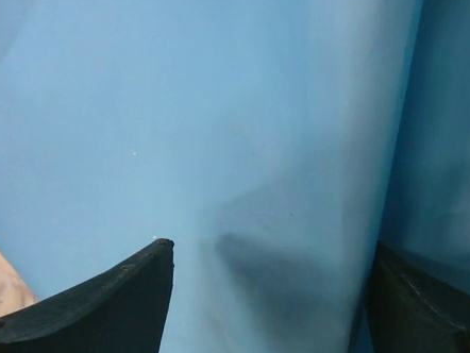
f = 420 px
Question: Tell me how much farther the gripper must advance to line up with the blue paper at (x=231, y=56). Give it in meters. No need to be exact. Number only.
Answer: 0.05

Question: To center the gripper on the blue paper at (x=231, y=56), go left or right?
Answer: left

